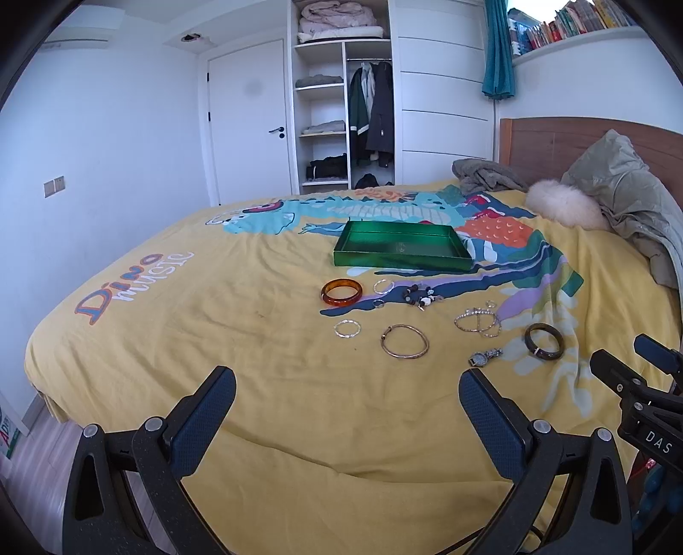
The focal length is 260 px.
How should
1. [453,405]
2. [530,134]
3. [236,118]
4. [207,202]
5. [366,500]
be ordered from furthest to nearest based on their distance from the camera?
[207,202], [236,118], [530,134], [453,405], [366,500]

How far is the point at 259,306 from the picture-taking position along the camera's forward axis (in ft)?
1.48

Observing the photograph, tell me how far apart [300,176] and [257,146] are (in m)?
0.81

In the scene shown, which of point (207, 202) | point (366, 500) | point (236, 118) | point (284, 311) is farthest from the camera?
point (207, 202)

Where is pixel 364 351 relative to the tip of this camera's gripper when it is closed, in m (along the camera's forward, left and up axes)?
(0.228, -0.024, -0.049)

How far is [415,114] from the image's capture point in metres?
1.44

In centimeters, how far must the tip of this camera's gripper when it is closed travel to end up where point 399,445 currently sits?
17.6

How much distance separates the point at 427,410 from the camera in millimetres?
269

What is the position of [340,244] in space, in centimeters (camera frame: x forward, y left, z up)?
(61.9, 1.7, 11.0)

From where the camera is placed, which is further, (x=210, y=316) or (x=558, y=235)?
(x=558, y=235)

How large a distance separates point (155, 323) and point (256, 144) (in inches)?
90.70

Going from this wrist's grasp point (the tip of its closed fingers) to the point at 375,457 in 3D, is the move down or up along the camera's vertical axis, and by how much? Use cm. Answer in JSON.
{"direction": "down", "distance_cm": 13.6}

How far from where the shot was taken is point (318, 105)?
1.89 metres

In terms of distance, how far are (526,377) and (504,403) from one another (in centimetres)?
28.8

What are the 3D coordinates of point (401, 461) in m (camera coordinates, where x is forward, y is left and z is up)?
(0.224, -0.055, -0.174)

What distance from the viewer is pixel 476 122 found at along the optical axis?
140.1 cm

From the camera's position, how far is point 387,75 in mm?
1363

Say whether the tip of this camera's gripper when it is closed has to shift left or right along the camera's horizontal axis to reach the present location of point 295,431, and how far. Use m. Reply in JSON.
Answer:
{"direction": "left", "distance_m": 0.058}

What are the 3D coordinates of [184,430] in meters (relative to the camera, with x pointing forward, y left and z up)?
(0.061, 0.050, -0.043)

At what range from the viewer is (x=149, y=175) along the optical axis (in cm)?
151.0

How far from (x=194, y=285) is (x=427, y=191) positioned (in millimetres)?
1179

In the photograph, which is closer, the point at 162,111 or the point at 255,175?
the point at 162,111

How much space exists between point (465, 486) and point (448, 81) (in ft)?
6.65

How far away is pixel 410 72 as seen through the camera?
1274mm

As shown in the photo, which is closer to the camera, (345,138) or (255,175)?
(345,138)

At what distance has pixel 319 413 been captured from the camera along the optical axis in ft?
0.91

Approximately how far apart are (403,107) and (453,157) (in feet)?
1.62
